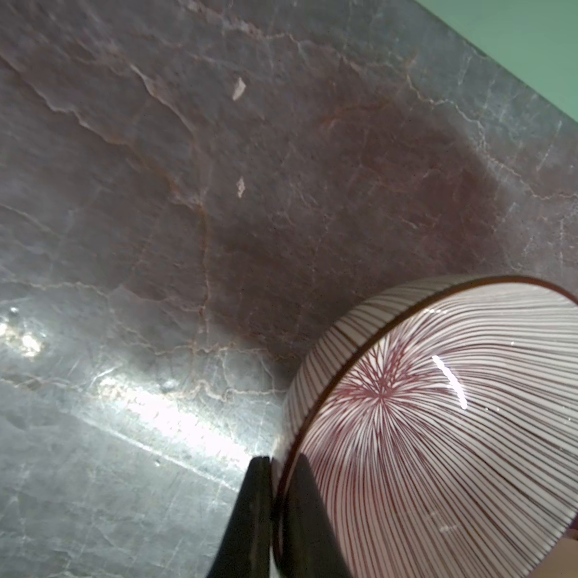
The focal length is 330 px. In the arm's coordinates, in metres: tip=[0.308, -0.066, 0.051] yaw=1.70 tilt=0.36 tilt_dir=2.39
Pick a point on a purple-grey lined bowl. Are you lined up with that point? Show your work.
Purple-grey lined bowl: pixel (470, 425)
Where the gripper would land: (251, 394)
Error right in the image ≈ 0.084 m
Error up in the image ≈ -0.012 m
Image right, in the arm's axes = (cos(yaw), sin(yaw)) = (cos(1.70), sin(1.70)) = (-0.129, 0.992)
Image up, in the arm's axes = (-sin(yaw), cos(yaw)) = (-0.992, -0.129)
Move = error right × image right + error up × image up = 0.084 × (-0.129, 0.992) + (-0.012) × (-0.992, -0.129) = (0.001, 0.085) m
New position = tip + move = (0.308, -0.066) + (0.001, 0.085) = (0.309, 0.019) m
Length of the move = √(0.001² + 0.085²) = 0.085 m
Lined up (within 0.02 m)? 0.085 ≥ 0.02, so no
